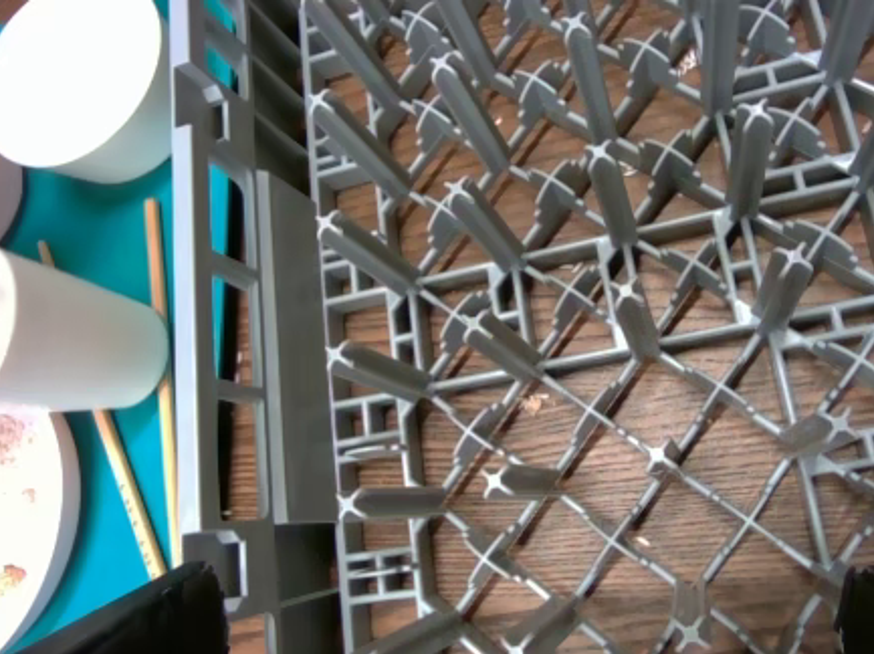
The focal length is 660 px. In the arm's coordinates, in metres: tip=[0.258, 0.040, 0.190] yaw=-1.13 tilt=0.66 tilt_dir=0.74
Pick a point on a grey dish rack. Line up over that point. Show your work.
Grey dish rack: pixel (340, 396)
Where the gripper would land: (633, 528)
Error right in the image ~ -0.139 m
Error up in the image ~ 0.060 m
Image right, in the arm's axes = (cos(yaw), sin(yaw)) = (cos(-1.13), sin(-1.13)) = (0.427, -0.904)
Image up, in the arm's axes = (-sin(yaw), cos(yaw)) = (0.904, 0.427)
Move = error right * image right + error up * image up = -0.139 * (0.427, -0.904) + 0.060 * (0.904, 0.427) = (-0.005, 0.151) m
Target = tip + move = (0.258, 0.040) + (-0.005, 0.151) = (0.253, 0.191) m
Distance to move = sqrt((-0.005)**2 + 0.151**2) = 0.151 m
Lined up already (within 0.02 m)? 0.151 >= 0.02, so no
